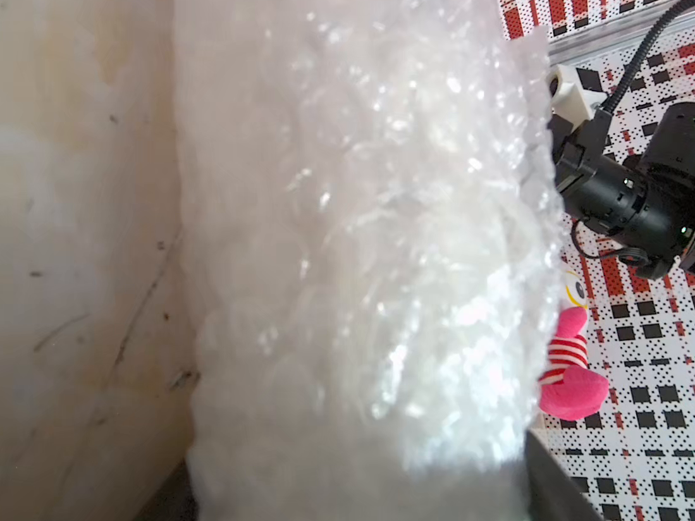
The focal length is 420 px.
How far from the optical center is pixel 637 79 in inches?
25.77

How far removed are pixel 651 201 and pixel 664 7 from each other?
1.605ft

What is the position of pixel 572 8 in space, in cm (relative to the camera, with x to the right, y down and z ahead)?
(35.9, -37.6, 62.9)

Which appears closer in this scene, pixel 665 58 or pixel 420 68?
pixel 420 68

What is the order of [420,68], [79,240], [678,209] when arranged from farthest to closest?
[678,209] > [79,240] > [420,68]

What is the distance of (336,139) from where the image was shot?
2.39 inches

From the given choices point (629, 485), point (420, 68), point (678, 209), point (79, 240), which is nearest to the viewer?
point (420, 68)

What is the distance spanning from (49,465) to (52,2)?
0.264 ft

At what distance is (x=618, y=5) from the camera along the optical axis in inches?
24.37

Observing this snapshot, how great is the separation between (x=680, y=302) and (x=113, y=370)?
0.741 metres

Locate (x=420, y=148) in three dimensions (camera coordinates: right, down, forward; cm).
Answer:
(1.1, -1.6, 6.4)

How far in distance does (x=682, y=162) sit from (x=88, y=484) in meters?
0.430

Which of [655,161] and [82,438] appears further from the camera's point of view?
[655,161]

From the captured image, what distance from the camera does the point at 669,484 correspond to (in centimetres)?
59.6

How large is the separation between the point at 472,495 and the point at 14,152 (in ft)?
0.300

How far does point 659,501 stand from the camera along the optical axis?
0.602 m

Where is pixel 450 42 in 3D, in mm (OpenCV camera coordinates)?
(18, -35, 68)

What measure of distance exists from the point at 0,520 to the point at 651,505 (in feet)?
2.506

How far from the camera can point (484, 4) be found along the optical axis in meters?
0.077

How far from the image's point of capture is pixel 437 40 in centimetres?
6.7

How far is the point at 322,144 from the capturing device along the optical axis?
61 millimetres

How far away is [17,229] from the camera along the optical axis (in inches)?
2.94

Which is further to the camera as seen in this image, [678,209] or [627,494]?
[627,494]
